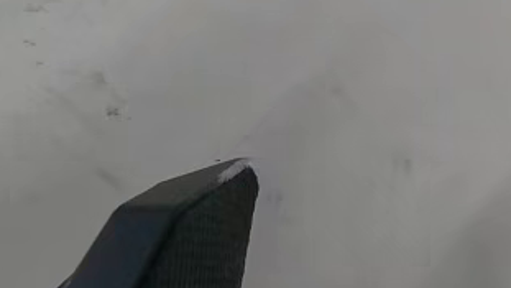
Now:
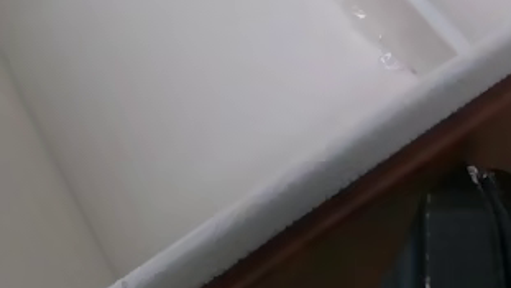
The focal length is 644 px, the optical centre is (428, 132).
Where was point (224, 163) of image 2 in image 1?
out of view
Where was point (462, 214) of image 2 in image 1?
on the gripper
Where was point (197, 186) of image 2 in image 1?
out of view
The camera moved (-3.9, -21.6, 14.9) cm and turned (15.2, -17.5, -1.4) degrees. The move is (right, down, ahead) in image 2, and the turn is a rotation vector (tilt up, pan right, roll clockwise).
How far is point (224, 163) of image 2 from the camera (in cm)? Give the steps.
Match in image 1: out of view, so can't triangulate
Estimated depth ≈ 14.6 cm
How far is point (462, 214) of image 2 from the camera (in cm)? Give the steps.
Match in image 1: it moves with the camera, so can't triangulate
Estimated depth ≈ 7.4 cm
